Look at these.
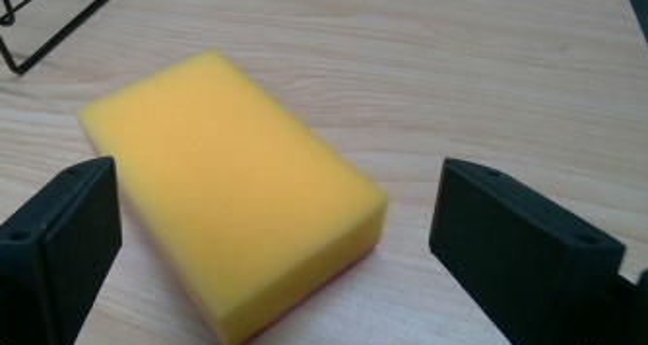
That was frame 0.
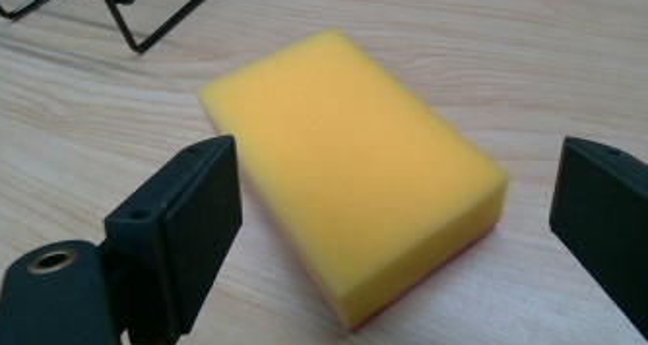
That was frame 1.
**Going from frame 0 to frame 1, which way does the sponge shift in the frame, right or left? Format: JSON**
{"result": "right"}

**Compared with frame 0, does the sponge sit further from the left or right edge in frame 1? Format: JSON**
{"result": "left"}

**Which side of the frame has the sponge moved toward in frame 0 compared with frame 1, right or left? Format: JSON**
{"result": "left"}

